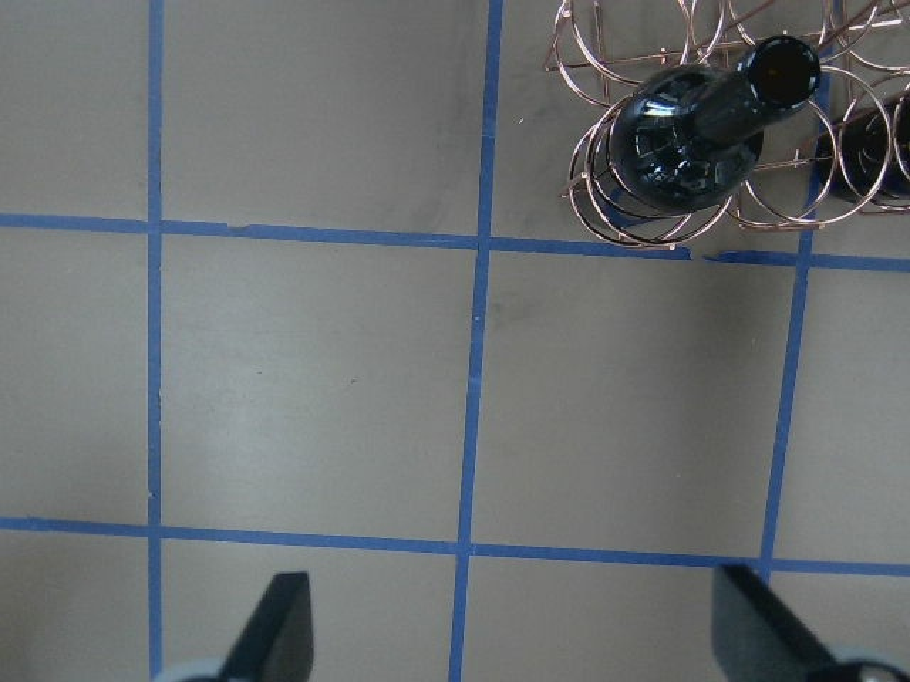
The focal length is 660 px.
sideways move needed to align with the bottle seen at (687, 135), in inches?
3.6 inches right.

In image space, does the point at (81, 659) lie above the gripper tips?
No.

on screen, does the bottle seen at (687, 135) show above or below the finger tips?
The bottle seen at (687, 135) appears above the finger tips in the picture.

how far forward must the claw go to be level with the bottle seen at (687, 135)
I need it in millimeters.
149 millimeters or so.

